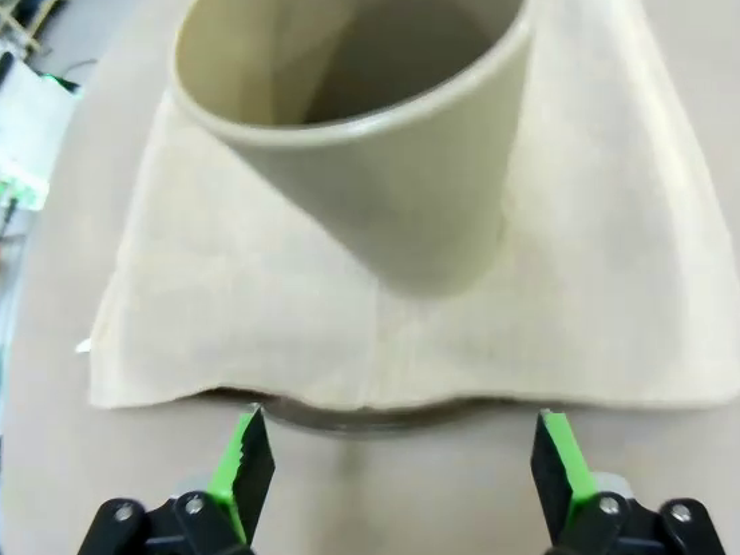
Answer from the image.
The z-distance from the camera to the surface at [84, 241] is 32 cm.
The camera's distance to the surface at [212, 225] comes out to 27 cm.
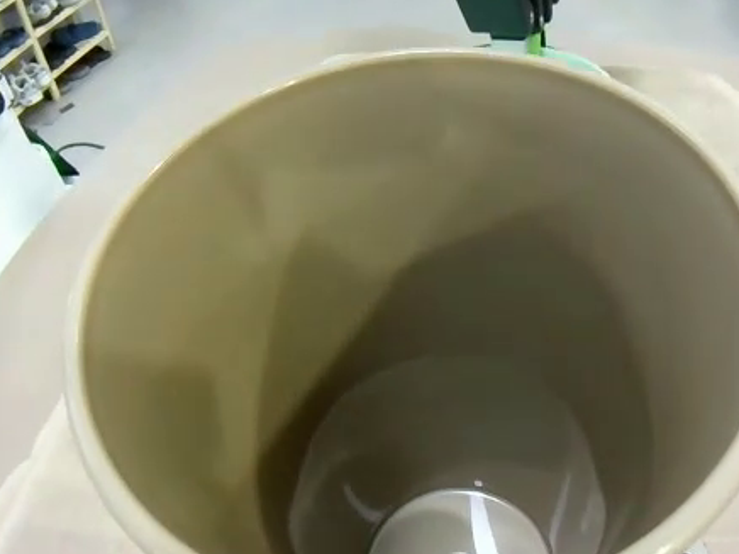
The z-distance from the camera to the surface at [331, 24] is 272 cm.
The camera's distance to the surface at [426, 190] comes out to 12 cm.
